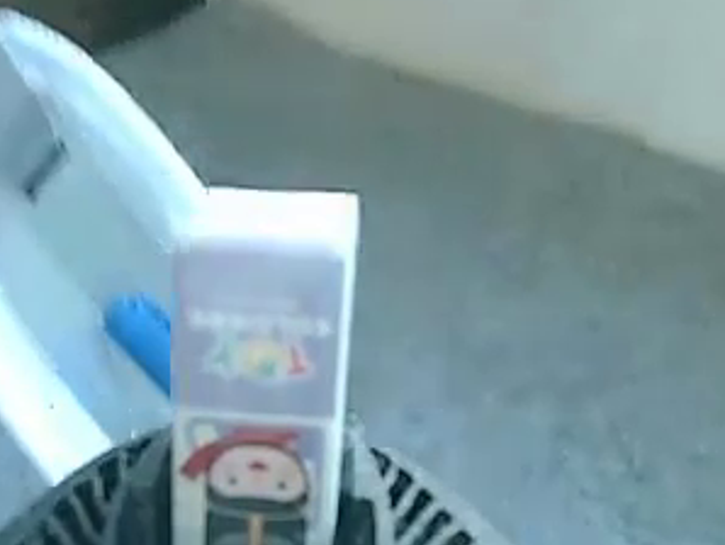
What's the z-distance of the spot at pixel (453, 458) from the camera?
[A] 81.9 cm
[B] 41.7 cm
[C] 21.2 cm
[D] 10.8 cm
B
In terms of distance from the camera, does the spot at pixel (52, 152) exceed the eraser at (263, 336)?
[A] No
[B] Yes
B
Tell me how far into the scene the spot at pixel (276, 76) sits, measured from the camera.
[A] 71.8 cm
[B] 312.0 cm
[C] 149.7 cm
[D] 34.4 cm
A
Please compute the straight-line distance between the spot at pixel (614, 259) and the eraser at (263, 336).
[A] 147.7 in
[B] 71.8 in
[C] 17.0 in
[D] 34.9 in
C
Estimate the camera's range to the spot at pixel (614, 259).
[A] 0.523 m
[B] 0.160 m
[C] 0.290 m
A
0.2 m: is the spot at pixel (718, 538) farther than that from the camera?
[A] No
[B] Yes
B
